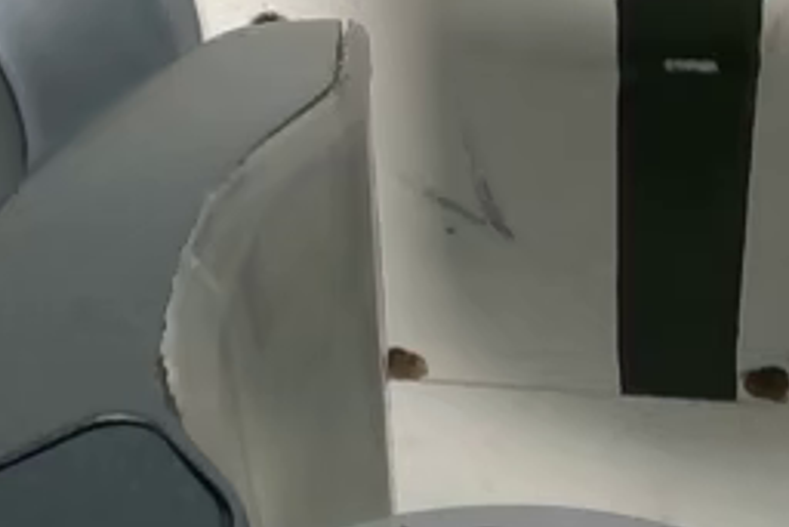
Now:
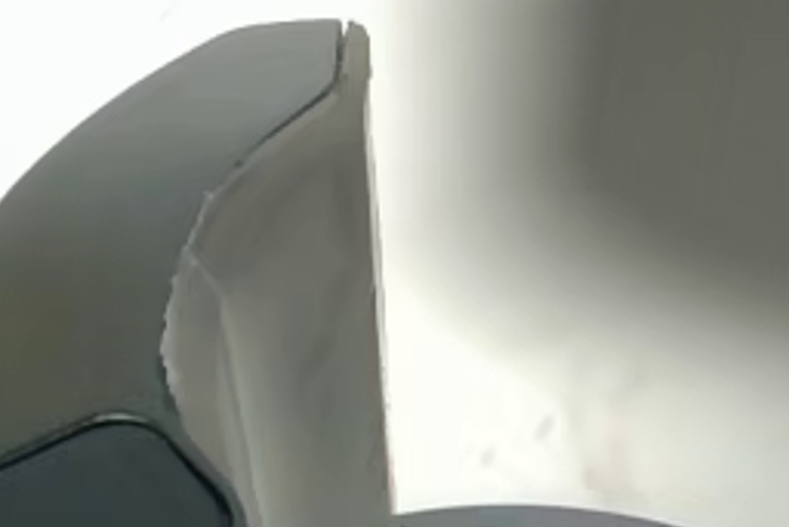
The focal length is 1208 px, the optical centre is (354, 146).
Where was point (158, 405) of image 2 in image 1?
on the gripper
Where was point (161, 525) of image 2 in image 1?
on the gripper
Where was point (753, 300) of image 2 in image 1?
out of view
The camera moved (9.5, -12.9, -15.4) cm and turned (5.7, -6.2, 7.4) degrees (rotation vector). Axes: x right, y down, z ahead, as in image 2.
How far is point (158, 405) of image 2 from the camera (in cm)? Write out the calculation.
In image 1: it moves with the camera, so can't triangulate
Estimated depth ≈ 7.5 cm
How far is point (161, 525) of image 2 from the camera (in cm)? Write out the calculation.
In image 1: it moves with the camera, so can't triangulate
Estimated depth ≈ 6.8 cm
